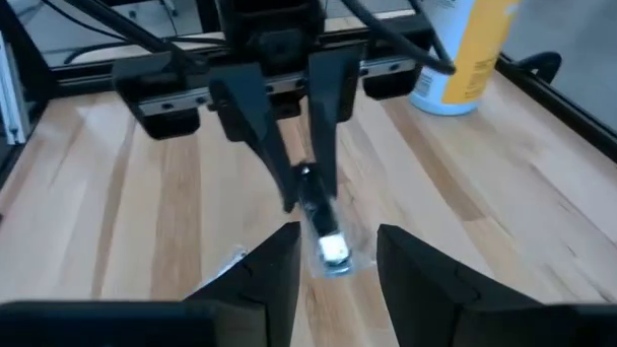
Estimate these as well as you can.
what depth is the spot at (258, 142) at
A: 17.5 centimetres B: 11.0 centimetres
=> A
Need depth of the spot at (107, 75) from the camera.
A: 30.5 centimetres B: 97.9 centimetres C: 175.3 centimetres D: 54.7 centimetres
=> D
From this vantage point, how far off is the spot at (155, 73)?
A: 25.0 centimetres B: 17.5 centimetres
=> B
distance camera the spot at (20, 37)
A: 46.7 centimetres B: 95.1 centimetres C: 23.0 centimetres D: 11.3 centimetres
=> A
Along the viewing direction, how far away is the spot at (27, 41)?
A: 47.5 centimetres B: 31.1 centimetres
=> A
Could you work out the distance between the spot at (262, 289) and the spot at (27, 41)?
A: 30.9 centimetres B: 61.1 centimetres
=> B
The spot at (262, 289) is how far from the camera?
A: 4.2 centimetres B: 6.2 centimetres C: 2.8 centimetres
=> B
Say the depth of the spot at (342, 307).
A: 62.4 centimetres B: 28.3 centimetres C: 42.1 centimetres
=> B
